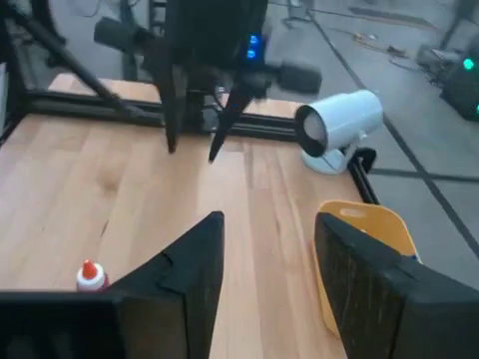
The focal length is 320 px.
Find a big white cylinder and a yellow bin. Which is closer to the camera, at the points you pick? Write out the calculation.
Big white cylinder: at (344, 116), depth: about 61.8 cm
Yellow bin: at (373, 218), depth: about 54.2 cm
Depths: 54.2 < 61.8
Closer: yellow bin
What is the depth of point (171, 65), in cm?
26.0
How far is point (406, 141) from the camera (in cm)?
249.8
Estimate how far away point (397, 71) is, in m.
3.608
